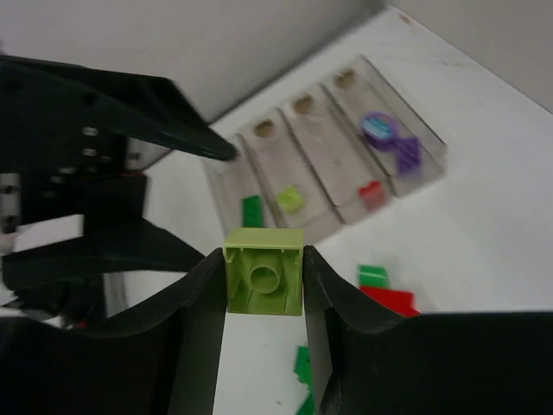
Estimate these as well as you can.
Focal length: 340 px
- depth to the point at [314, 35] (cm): 76.4
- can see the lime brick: yes
